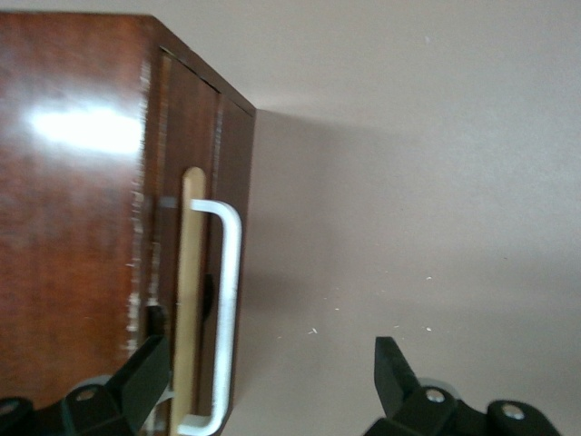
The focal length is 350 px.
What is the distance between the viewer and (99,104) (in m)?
0.175

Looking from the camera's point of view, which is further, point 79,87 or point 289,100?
point 289,100

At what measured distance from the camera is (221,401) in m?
0.238

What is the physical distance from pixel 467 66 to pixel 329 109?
13.9 centimetres

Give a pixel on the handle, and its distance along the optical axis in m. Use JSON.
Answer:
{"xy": [226, 300], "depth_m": 0.228}

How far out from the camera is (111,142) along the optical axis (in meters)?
0.176

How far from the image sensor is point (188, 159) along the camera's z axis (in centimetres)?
22.0

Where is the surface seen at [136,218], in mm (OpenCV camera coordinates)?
(-80, -2, 179)

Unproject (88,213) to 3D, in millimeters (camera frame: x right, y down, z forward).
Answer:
(-106, -4, 182)

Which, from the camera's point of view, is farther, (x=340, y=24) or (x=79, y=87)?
(x=340, y=24)

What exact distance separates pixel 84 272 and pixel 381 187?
0.277 metres

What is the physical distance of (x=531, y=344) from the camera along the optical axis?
355mm

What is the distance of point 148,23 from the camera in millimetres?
171

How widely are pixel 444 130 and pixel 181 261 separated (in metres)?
0.280

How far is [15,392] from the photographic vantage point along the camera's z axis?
0.650ft

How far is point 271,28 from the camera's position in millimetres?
365

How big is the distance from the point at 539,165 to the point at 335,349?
0.278m

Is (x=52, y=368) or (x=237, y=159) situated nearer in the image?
(x=52, y=368)
